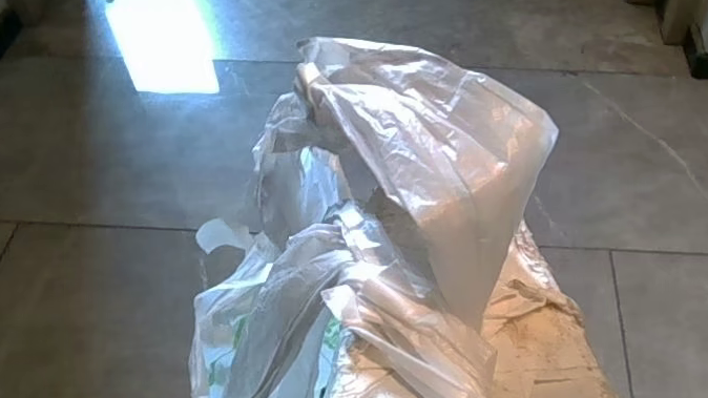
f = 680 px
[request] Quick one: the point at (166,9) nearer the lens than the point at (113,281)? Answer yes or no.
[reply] No
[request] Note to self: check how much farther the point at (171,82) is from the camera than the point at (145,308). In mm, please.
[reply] 297 mm
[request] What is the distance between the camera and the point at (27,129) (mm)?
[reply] 1110 mm
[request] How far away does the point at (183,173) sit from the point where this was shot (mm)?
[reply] 1024 mm
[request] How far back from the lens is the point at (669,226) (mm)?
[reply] 902 mm
